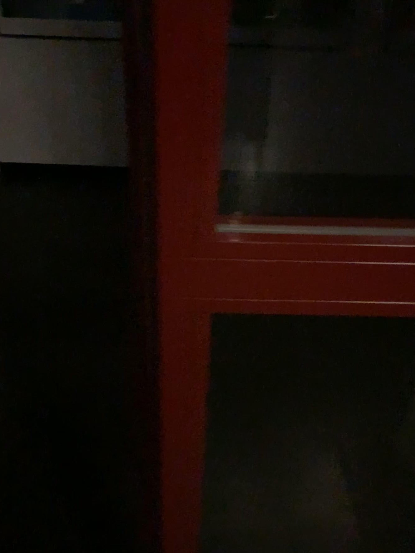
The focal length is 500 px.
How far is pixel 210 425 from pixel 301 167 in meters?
2.09

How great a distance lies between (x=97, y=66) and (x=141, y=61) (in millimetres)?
2750

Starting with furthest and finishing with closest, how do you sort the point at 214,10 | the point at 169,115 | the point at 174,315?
the point at 174,315, the point at 169,115, the point at 214,10

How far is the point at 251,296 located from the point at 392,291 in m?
0.15

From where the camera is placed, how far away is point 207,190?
1.53 ft

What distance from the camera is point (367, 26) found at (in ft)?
9.25

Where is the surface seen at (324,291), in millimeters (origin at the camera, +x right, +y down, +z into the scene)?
(126, 16, 535)

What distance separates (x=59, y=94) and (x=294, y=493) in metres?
2.58

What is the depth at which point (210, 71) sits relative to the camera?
0.40 meters

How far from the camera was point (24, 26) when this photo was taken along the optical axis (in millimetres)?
2782

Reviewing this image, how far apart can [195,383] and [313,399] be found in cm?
128

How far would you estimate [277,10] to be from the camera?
108 inches

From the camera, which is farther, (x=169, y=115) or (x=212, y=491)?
(x=212, y=491)

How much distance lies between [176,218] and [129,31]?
177 millimetres

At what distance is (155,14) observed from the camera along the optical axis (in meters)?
0.39

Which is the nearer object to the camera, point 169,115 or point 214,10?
point 214,10

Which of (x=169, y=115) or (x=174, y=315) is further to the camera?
(x=174, y=315)

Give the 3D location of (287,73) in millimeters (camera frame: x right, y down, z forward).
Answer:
(479, -1217, 2956)

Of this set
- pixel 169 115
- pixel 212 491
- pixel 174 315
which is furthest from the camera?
pixel 212 491

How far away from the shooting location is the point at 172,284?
1.72 feet

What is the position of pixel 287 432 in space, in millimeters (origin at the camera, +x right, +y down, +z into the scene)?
(264, 516, 1666)

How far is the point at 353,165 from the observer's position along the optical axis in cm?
328

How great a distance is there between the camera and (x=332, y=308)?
55 centimetres
